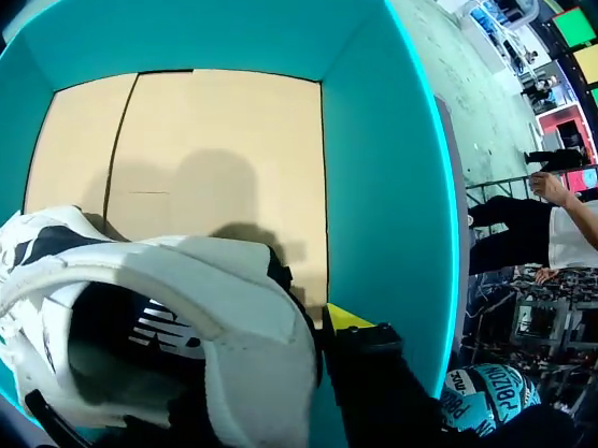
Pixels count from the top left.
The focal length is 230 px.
The spot at <418, 43> or the shoebox at pixel <385, 170>: which one is nearer the camera?
[A] the shoebox at pixel <385, 170>
[B] the spot at <418, 43>
=> A
The spot at <293, 57> or the spot at <455, 121>: which one is nearer the camera?
[A] the spot at <293, 57>
[B] the spot at <455, 121>
=> A
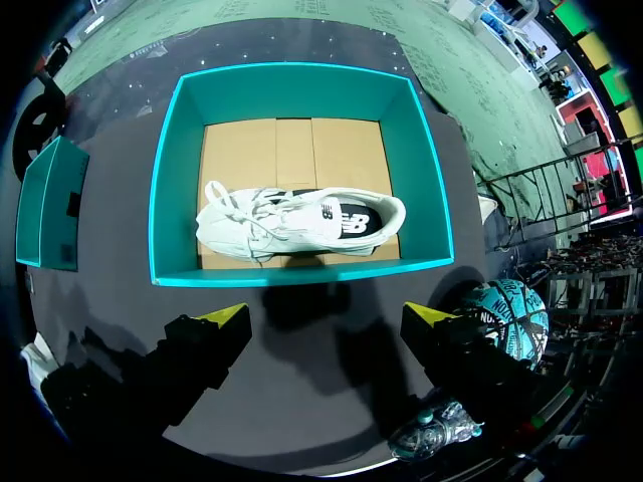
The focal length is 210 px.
The white shoe at pixel <302, 222> or the spot at <405, 353>: which one is nearer the camera?
[A] the spot at <405, 353>
[B] the white shoe at pixel <302, 222>
=> B
The spot at <338, 345> or the spot at <329, 58>: which one is nearer the camera?
[A] the spot at <329, 58>
[B] the spot at <338, 345>
=> B
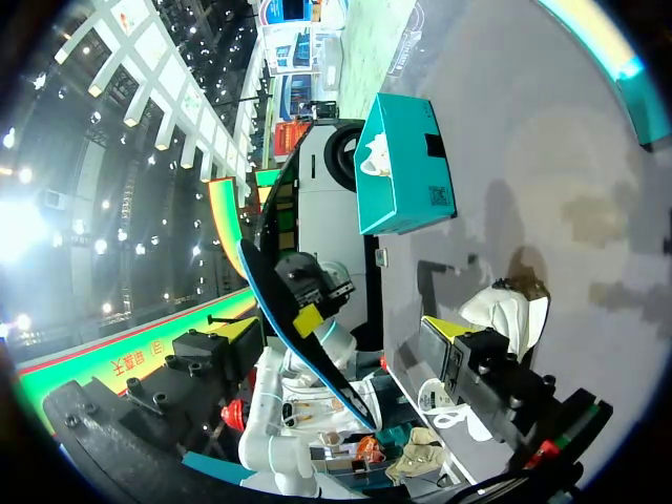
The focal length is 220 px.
The insole at pixel <275, 299> or the spot at <402, 143>: which one is nearer the camera?
[A] the insole at pixel <275, 299>
[B] the spot at <402, 143>
=> A
The spot at <185, 165> or the spot at <350, 61>: which one is nearer the camera?
[A] the spot at <185, 165>
[B] the spot at <350, 61>
=> B
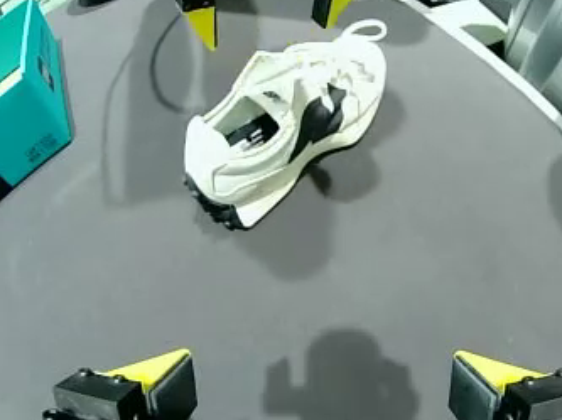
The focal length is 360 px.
The spot at <161, 113> or the sneaker at pixel <292, 130>: which one is nearer the camera?
[A] the sneaker at pixel <292, 130>
[B] the spot at <161, 113>
=> A
The spot at <412, 53> or the spot at <105, 258>: which one is nearer the camera?
[A] the spot at <412, 53>
[B] the spot at <105, 258>
=> B
